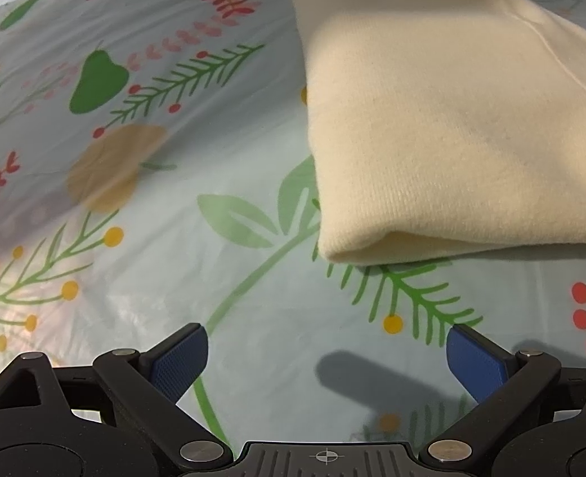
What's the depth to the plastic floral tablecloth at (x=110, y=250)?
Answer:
23.5cm
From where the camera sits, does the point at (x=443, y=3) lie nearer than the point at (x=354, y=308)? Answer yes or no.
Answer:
no
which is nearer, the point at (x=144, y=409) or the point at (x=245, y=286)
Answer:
the point at (x=144, y=409)
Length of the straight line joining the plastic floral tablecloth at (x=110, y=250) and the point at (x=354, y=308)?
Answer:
14.5cm
